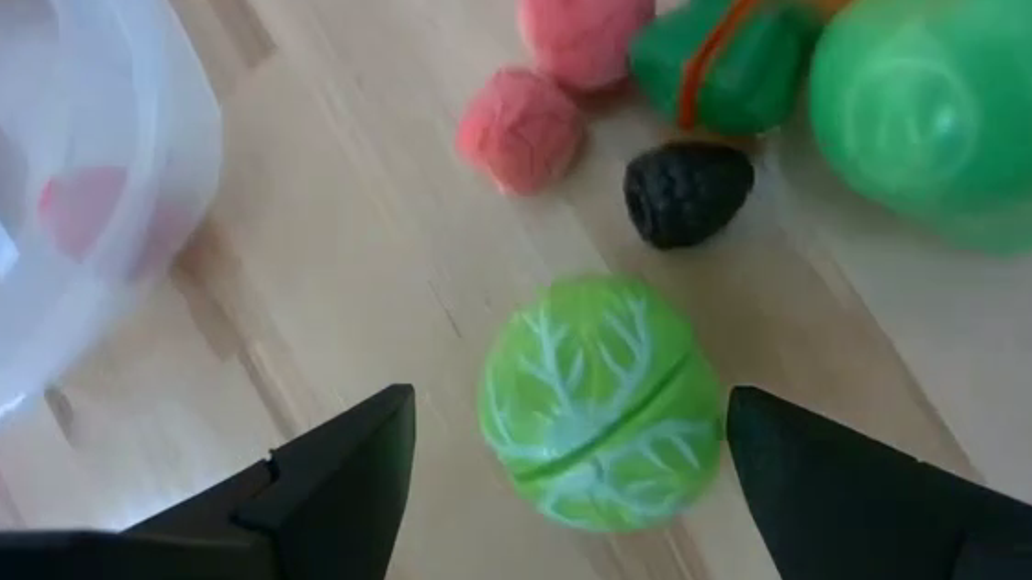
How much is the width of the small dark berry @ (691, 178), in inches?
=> 1.0 in
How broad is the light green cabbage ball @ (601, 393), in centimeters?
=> 4.3 cm
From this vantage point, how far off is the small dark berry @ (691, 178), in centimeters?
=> 12.0 cm
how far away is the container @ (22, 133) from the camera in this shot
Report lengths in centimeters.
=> 19.3 cm
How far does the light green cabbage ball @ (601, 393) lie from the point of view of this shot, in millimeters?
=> 105 mm
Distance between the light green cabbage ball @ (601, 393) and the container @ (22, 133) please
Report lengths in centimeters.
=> 21.1 cm
